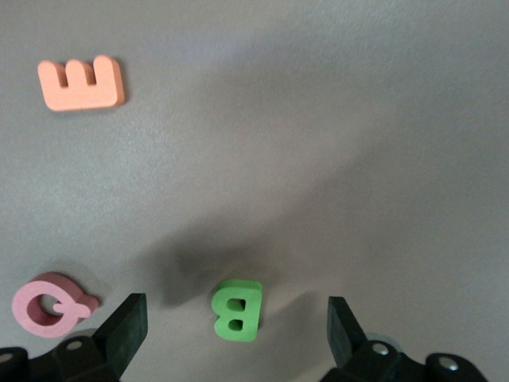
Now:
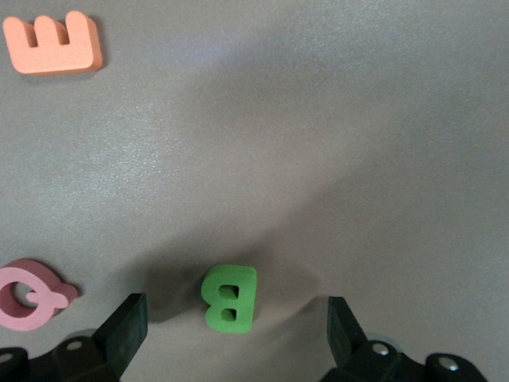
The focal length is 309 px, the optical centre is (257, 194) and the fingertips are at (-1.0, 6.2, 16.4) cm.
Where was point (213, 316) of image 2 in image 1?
[222, 326]
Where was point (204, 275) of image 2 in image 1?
[214, 289]
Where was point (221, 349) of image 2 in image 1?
[228, 355]
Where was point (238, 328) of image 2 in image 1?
[245, 336]
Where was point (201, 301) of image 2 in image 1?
[211, 311]
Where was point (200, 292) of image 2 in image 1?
[210, 304]
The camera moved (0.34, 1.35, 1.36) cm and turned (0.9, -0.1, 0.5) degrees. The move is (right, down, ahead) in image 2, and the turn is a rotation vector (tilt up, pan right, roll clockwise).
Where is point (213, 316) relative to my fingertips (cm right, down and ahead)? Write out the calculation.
Match in image 1: (222, 326)
Lens distortion: small
Without the rotation = (222, 326) rotated by (-0.9, 0.1, -0.5) degrees = (223, 332)
Shift in y = 332 - 316 = 16 px
Pixels from centre = 332 - 194 = 138 px
Depth = (focal length · move down - pixels from centre · move ahead) / shift = (309 · 1.35 - 138 · 1.36) / 16 = (417.15 - 187.68) / 16 = 229.47 / 16 = 14.3 cm
Right of the camera = (x - centre x) · depth / focal length = (213 - 257) · 14.3 / 309 = -2.0 cm
Down from the camera = (y - centre y) · depth / focal length = (316 - 194) · 14.3 / 309 = 5.6 cm
From the fingertips = (right, down, depth) - fingertips = (-2.0, 5.6, 14.3) - (-1.0, 6.2, 16.4) = (-1.0, -0.6, -2.1) cm
Between the fingers? yes
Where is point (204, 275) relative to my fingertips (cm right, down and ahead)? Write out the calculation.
Match in image 1: (214, 289)
Lens distortion: small
Without the rotation = (214, 289) rotated by (-0.9, 0.1, -0.5) degrees = (215, 295)
Shift in y = 295 - 275 = 20 px
Pixels from centre = 295 - 194 = 101 px
Depth = (focal length · move down - pixels from centre · move ahead) / shift = (309 · 1.35 - 101 · 1.36) / 20 = (417.15 - 137.36) / 20 = 279.79 / 20 = 14.0 cm
Right of the camera = (x - centre x) · depth / focal length = (204 - 257) · 14.0 / 309 = -2.4 cm
Down from the camera = (y - centre y) · depth / focal length = (275 - 194) · 14.0 / 309 = 3.7 cm
From the fingertips = (right, down, depth) - fingertips = (-2.4, 3.7, 14.0) - (-1.0, 6.2, 16.4) = (-1.4, -2.5, -2.4) cm
Between the fingers? no
